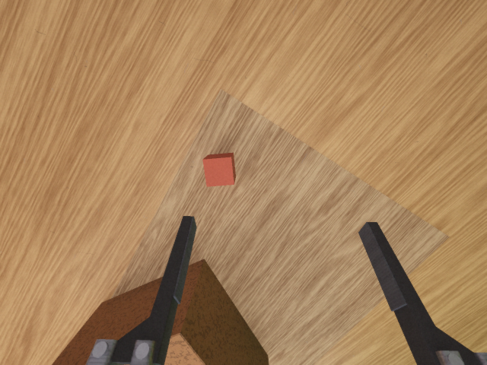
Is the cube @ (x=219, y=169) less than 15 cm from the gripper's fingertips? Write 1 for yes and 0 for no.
1
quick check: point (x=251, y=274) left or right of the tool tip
That's left.
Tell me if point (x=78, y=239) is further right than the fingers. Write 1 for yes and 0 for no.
0
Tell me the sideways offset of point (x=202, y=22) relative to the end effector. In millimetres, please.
60 mm left, roughly.
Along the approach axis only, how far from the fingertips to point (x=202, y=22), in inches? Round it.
About 6 in.
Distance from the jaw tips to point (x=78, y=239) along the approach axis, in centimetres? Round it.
5 cm in the pointing direction.
